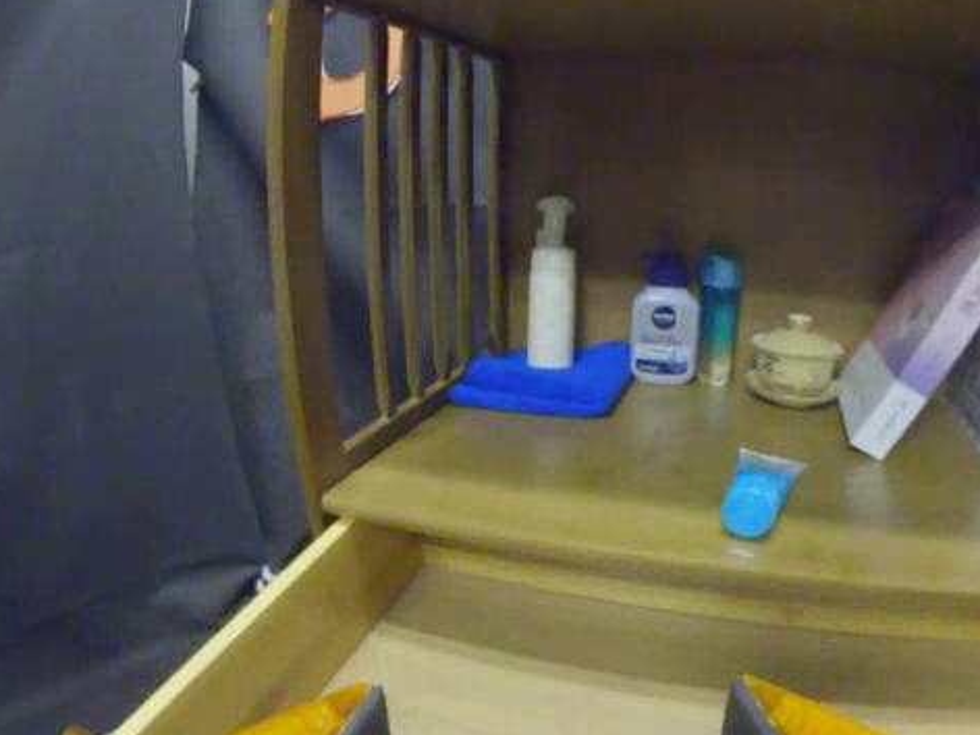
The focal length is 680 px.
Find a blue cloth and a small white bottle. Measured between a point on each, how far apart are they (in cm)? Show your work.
Blue cloth: pixel (578, 389), depth ≈ 56.4 cm
Small white bottle: pixel (549, 270), depth ≈ 61.4 cm
Gap across the image ≈ 13.6 cm
Depth gap = 61.4 - 56.4 = 5.0 cm
Total distance = sqrt(gap across the image^2 + depth gap^2) = sqrt(13.6^2 + 5.0^2) = 14.5 cm
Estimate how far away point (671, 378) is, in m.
0.639
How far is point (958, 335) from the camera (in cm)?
42.3
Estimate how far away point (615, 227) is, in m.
0.626
